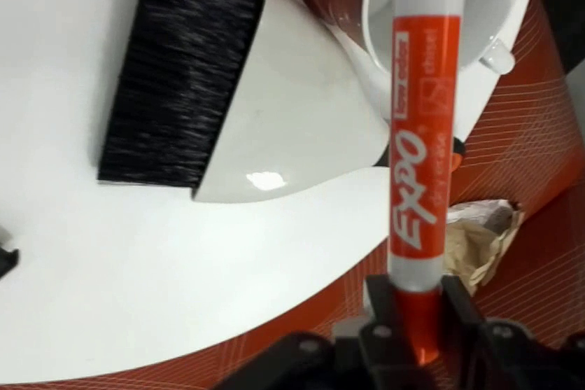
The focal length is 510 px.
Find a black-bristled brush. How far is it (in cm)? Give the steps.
Location: (193, 33)
Opposite edges: (120, 74), (230, 102)
Apparent size = √((230 − 120)² + (102 − 74)²) = 114 px
Actual size ≈ 6.3 cm
Distance from the camera = focal length × actual size ÷ apparent size = 510 × 6.3 ÷ 114 = 28.2 cm
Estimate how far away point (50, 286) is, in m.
0.39
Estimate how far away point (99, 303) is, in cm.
42.1
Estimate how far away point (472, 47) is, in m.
0.28
